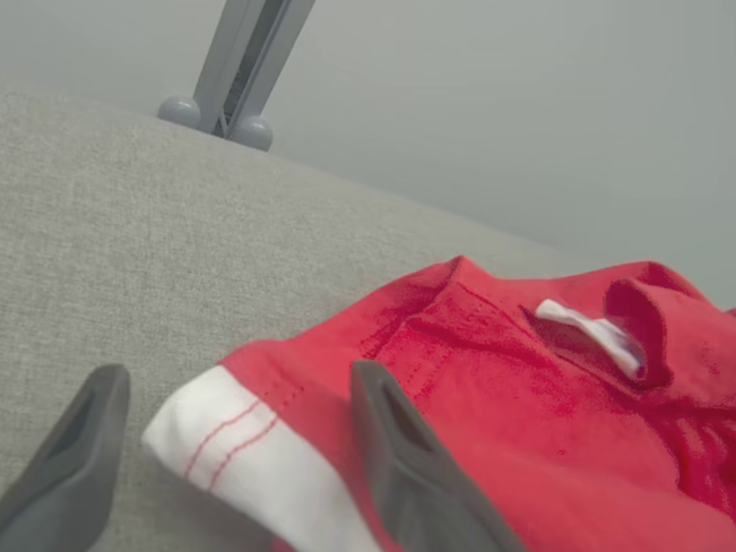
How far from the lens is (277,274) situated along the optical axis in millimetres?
199

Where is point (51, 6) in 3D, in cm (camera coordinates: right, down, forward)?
(-25.0, -21.9, 41.5)

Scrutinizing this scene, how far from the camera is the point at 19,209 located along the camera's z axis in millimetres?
157

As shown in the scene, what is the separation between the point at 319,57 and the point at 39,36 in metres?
0.244

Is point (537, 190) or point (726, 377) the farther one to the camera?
point (537, 190)

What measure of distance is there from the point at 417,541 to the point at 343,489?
0.063ft

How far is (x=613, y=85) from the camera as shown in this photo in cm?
61.1

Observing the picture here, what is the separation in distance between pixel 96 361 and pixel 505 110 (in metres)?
0.546

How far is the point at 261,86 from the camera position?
0.525 m

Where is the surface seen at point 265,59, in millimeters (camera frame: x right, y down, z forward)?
(-92, -195, 505)

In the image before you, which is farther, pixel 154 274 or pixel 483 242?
pixel 483 242

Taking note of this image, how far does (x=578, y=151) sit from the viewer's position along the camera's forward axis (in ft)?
2.171

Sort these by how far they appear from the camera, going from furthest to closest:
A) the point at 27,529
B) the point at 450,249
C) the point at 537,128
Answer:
the point at 537,128 → the point at 450,249 → the point at 27,529

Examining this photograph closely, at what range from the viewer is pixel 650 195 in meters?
0.732

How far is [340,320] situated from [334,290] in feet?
0.099

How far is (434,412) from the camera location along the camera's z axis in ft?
0.535

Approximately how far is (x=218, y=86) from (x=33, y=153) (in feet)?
1.158

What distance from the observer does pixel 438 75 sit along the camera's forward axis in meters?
0.561

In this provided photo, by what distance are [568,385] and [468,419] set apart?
40 mm

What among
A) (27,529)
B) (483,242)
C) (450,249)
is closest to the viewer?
(27,529)

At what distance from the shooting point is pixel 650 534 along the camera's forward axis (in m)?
0.123

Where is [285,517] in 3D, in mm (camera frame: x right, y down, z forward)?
(-13, 39, 88)

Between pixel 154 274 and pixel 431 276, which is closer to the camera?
pixel 154 274
